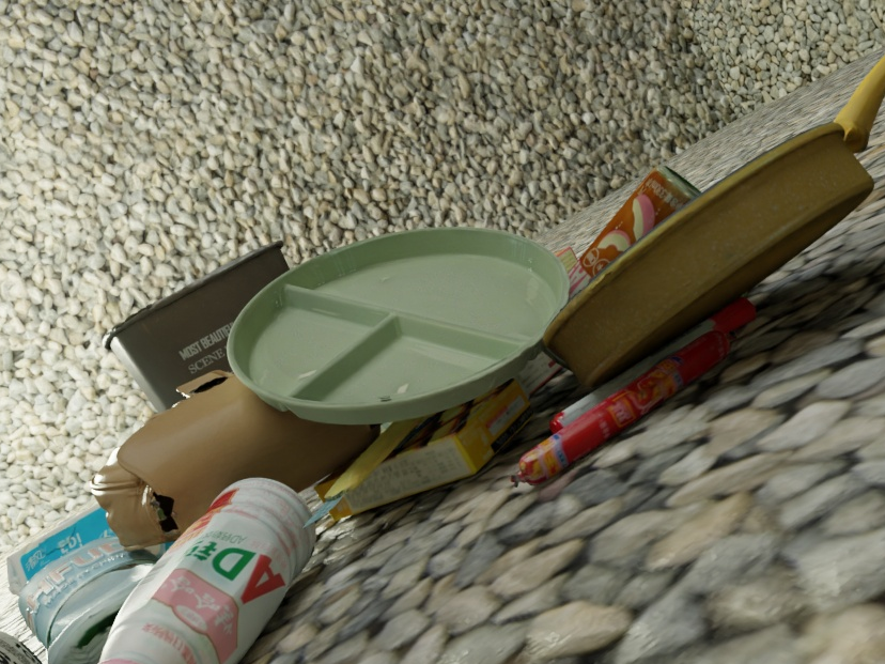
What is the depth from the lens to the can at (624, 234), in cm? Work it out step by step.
Edges: (569, 293), (698, 189)
Physical size parallel to the image plane ≈ 11.5 cm
Apparent size = √((698 − 569)² + (293 − 189)²) = 166 px
Focal length ≈ 980 px
Distance = focal length × physical size / apparent size = 980 × 11.5 / 166 = 67.9 cm
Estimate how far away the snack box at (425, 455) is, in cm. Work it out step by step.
Edges: (346, 495), (527, 417)
Physical size parallel to the image plane ≈ 13.5 cm
Apparent size = √((527 − 346)² + (495 − 417)²) = 197 px
Distance = focal length × physical size / apparent size = 980 × 13.5 / 197 = 67.2 cm
